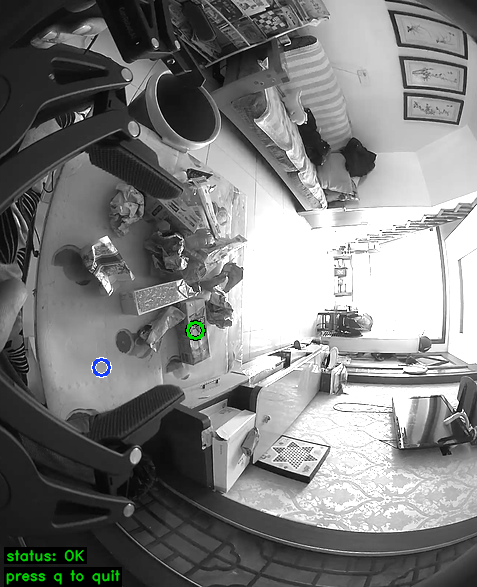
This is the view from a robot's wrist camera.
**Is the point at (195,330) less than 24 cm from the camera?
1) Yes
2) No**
2) No

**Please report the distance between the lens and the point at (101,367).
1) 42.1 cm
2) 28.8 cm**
2) 28.8 cm

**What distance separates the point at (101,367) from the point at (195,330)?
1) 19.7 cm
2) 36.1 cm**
1) 19.7 cm

